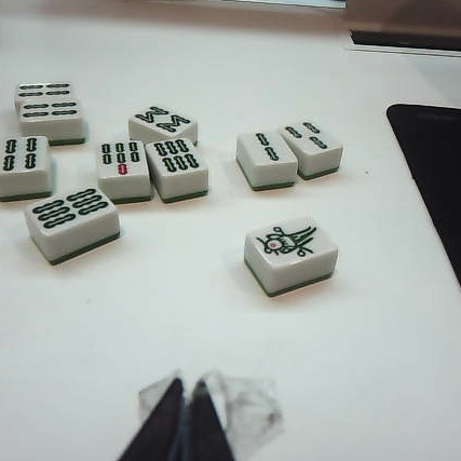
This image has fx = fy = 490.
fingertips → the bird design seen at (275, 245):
176 mm
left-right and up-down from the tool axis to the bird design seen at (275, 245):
30 mm right / 71 mm down
